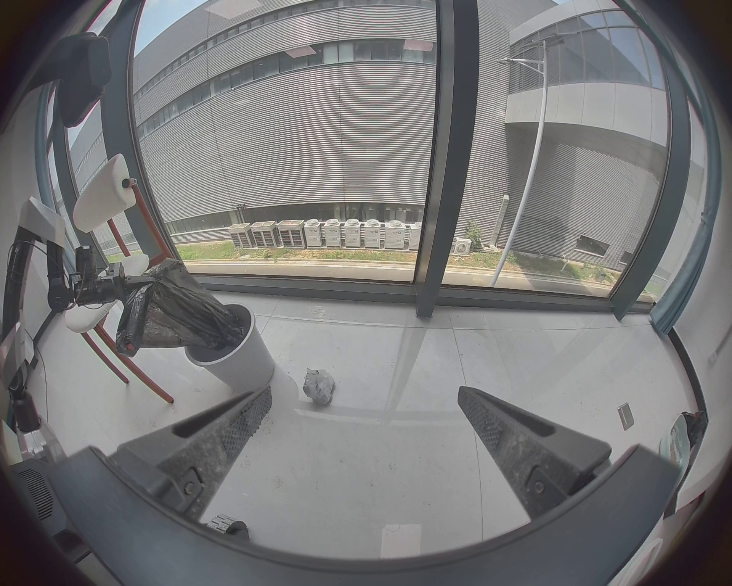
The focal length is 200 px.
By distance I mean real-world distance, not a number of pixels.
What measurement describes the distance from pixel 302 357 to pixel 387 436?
32.7cm

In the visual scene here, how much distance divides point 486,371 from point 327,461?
50.9 centimetres

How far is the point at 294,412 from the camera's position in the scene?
0.438m

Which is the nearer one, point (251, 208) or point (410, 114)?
point (410, 114)

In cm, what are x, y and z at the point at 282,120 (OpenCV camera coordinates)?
(-24.9, -51.9, 44.9)

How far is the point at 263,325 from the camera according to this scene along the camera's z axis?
667 mm

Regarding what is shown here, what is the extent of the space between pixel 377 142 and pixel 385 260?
414 mm

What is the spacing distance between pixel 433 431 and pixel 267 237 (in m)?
0.860

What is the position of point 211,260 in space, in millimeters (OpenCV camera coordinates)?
(-775, -167, 842)

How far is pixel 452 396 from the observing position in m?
0.474

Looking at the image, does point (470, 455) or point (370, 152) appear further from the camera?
point (370, 152)

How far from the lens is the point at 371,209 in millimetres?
635

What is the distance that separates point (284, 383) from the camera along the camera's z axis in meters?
0.499

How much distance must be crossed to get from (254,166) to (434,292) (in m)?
0.746

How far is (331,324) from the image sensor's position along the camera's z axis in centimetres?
67.8

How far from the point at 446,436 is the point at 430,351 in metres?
0.256

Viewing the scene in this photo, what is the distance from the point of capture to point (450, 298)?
29.32 inches

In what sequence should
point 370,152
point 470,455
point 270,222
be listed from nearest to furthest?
point 470,455 < point 370,152 < point 270,222

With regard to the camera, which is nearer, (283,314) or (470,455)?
(470,455)

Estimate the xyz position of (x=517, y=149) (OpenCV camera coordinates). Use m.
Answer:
(0.473, -0.446, 0.428)

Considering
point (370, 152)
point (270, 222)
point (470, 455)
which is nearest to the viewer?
point (470, 455)

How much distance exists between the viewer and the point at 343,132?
0.473 metres

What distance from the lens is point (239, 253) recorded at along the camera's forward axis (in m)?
0.803
